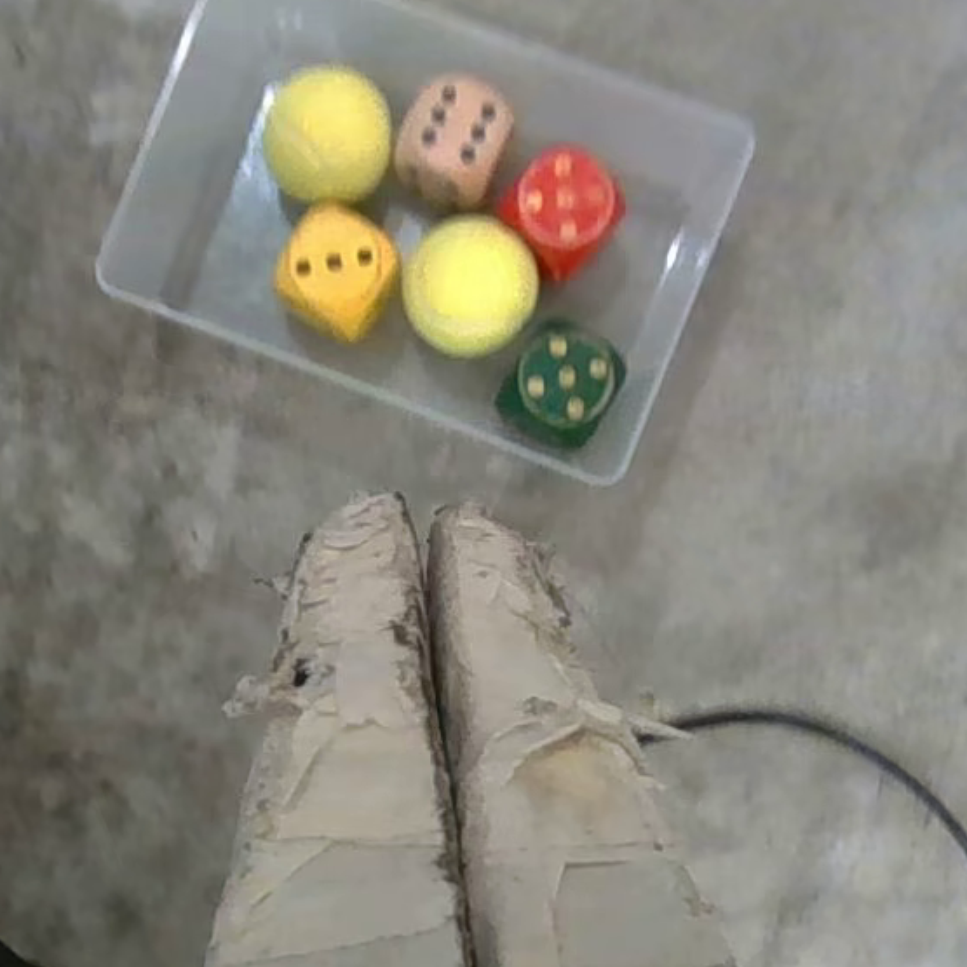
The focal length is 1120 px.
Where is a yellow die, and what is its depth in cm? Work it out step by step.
Location: (330, 276)
Edges: (311, 324), (363, 218)
Span in the image = √((363 - 311)² + (324 - 218)²) = 118 px
Real span ≈ 5.5 cm
Depth = focal length · real span / span in the image = 1120 · 5.5 / 118 = 52.2 cm
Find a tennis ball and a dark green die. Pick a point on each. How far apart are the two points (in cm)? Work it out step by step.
Tennis ball: pixel (330, 107), depth ≈ 52.6 cm
Dark green die: pixel (554, 398), depth ≈ 52.8 cm
Difference across the image ≈ 17.3 cm
Depth difference = 52.8 - 52.6 = 0.2 cm
Distance = √(difference across the image² + depth difference²) = √(17.3² + 0.2²) = 17.3 cm
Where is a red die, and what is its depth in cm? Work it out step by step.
Location: (563, 206)
Edges: (528, 243), (602, 164)
Span in the image = √((602 - 528)² + (243 - 164)²) = 108 px
Real span ≈ 5.1 cm
Depth = focal length · real span / span in the image = 1120 · 5.1 / 108 = 52.9 cm
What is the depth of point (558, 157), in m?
0.53
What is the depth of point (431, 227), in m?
0.57
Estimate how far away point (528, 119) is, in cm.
53.7
